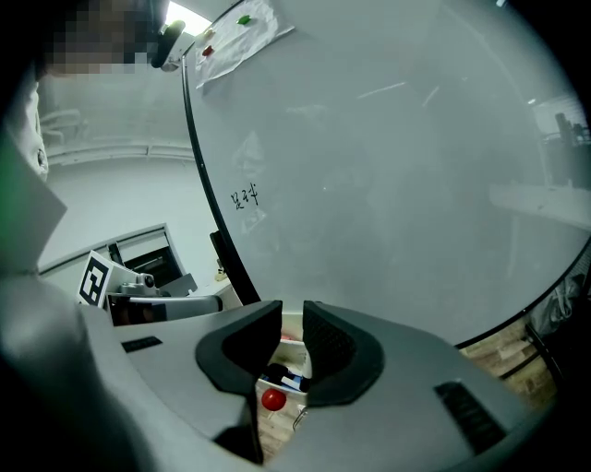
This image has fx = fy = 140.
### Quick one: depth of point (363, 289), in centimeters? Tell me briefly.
Point (363, 289) appears at a camera distance of 15.4 cm.

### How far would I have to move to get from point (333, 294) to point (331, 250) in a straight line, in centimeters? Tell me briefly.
Measured point to point, point (333, 294) and point (331, 250) are 6.3 cm apart.

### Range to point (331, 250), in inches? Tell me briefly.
Point (331, 250) has a depth from the camera of 6.2 in.

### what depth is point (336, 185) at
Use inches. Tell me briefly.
From the lens, point (336, 185) is about 5.4 in away.

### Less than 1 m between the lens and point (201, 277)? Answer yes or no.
No

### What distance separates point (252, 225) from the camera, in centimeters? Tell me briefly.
In this image, the depth of point (252, 225) is roughly 19.1 cm.

